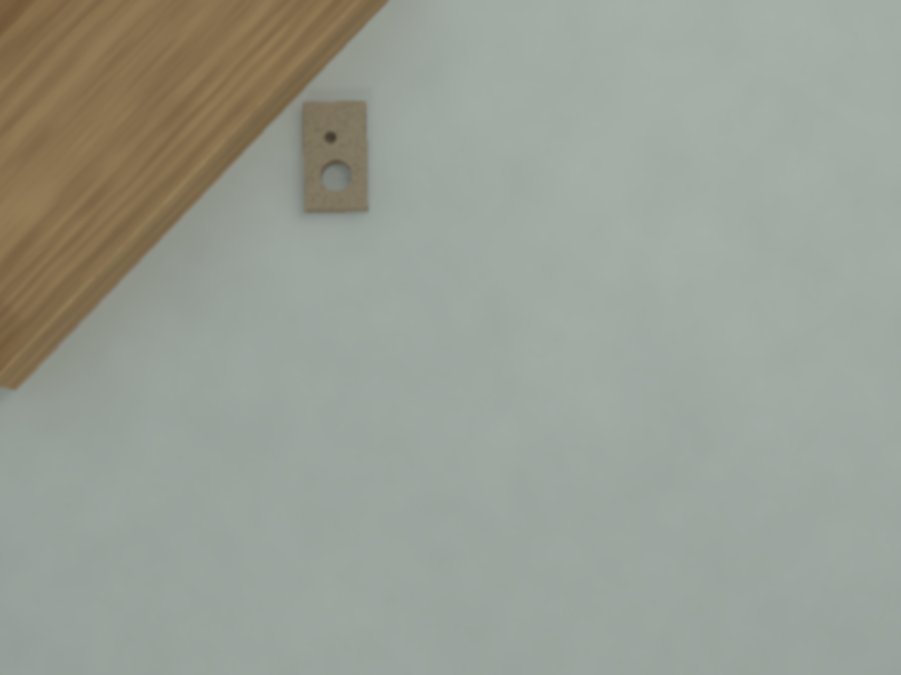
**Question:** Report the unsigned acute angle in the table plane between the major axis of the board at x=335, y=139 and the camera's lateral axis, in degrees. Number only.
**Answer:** 89

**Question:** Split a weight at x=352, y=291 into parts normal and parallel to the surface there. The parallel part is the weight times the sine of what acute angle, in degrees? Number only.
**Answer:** 0

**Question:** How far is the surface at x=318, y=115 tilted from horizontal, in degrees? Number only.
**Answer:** 0

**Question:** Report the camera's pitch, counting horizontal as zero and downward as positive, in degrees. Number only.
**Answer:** 83

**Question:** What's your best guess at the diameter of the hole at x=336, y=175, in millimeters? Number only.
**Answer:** 19

